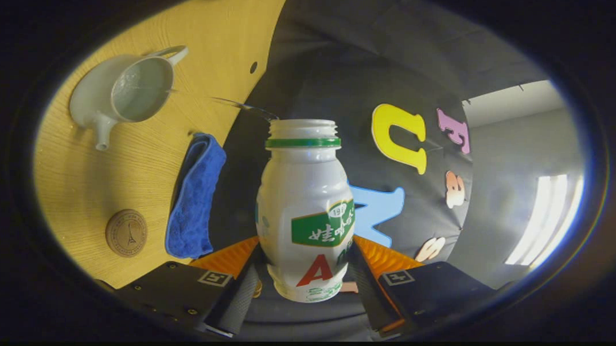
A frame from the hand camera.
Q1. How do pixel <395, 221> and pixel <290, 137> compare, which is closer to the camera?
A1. pixel <290, 137>

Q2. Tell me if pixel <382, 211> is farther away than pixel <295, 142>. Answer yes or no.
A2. Yes

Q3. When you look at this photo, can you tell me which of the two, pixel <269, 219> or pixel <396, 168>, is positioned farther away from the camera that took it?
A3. pixel <396, 168>

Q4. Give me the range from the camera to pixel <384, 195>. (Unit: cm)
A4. 57.8

